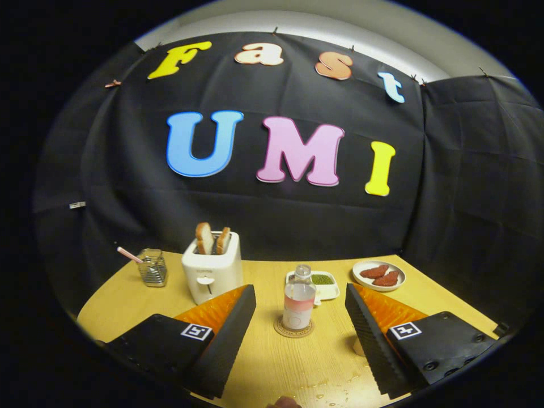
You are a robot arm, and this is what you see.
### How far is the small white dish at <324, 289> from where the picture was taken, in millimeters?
459 mm

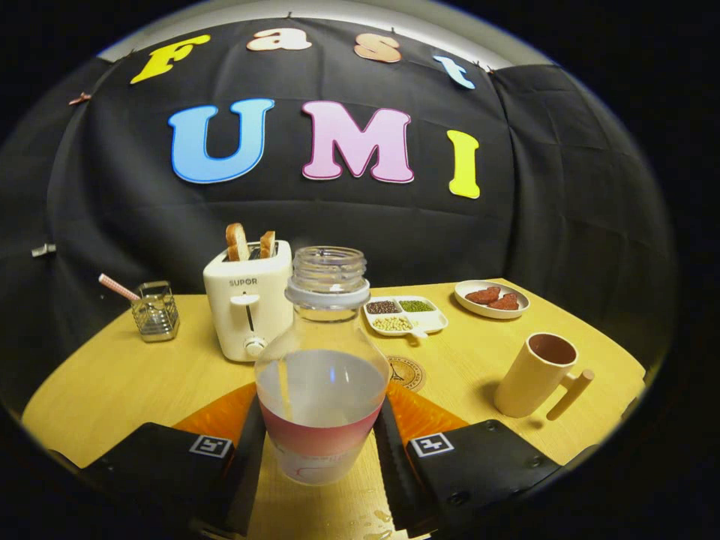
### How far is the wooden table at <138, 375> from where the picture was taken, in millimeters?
216 mm

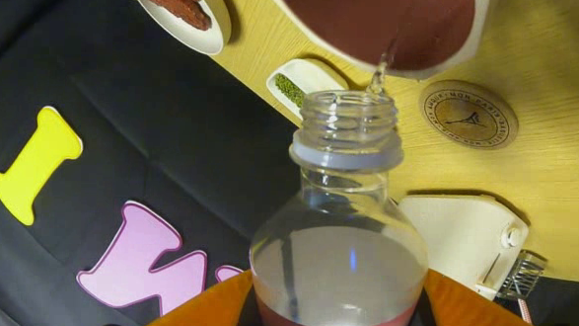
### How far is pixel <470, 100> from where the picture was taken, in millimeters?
231 mm

